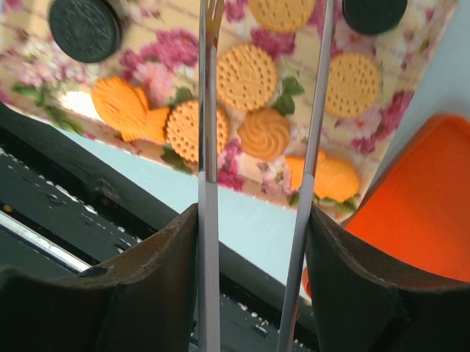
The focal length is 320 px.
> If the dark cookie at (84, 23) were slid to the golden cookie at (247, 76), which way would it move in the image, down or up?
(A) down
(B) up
A
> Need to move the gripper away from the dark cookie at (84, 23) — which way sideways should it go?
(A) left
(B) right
B
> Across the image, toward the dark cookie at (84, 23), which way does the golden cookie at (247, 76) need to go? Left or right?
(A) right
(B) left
B
